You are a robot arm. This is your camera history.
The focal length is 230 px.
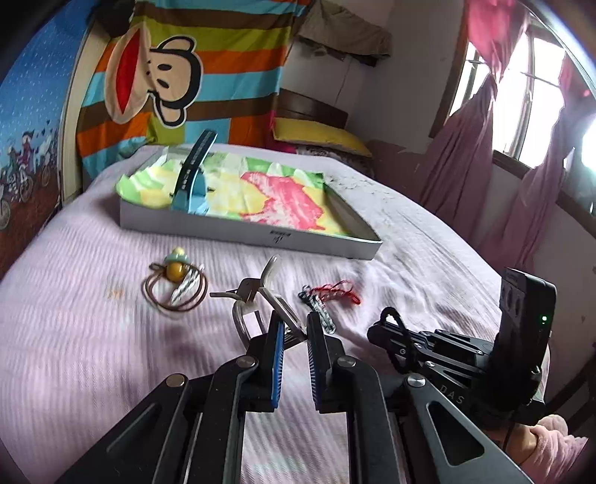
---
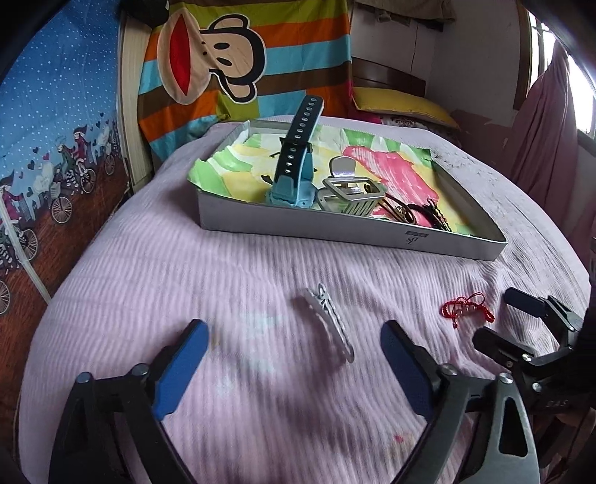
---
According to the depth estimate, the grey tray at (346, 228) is 7 inches from the camera.
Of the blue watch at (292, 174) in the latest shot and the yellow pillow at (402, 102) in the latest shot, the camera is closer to the blue watch.
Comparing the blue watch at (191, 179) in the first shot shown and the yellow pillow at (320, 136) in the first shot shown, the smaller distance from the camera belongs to the blue watch.
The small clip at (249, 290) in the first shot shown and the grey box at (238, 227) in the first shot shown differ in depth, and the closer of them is the small clip.
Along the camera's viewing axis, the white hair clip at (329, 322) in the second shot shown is 5 inches out.
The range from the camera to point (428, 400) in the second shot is 2 inches.
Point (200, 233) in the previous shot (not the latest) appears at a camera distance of 9 inches.
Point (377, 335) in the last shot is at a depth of 5 inches.
